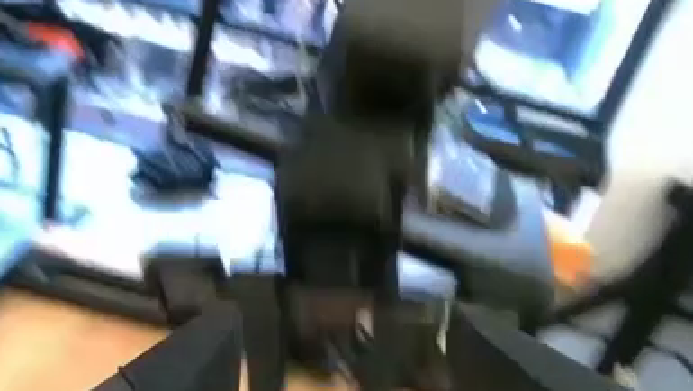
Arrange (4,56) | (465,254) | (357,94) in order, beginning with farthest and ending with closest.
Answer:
(4,56) > (465,254) > (357,94)

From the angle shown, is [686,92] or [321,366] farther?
[686,92]

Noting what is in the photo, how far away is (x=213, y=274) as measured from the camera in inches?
11.08

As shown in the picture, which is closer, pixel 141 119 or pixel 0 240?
pixel 0 240

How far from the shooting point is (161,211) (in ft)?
8.771

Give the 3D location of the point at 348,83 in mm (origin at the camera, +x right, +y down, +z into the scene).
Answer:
(0, -56, 300)

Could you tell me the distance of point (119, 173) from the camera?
2901mm

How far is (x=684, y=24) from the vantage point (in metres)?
2.858

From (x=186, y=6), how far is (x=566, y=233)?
2.445 meters

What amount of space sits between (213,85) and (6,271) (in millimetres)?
608

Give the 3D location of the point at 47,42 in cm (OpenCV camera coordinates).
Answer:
(-97.9, -50.2, 184.5)

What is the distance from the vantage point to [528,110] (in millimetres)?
3454

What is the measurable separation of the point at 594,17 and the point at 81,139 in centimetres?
287.5

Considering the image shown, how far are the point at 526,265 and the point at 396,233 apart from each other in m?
0.816

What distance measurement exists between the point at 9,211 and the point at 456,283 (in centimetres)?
213.3

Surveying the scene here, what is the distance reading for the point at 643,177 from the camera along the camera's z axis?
122.27 inches

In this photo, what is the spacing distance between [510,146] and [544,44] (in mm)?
854

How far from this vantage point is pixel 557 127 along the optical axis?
11.052 ft

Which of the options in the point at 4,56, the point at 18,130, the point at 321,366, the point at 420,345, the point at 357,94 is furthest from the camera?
the point at 18,130

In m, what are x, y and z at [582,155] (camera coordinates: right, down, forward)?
(1.162, -0.192, 3.016)

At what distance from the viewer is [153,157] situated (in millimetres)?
2903

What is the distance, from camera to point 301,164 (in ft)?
0.953

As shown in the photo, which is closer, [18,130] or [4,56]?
[4,56]
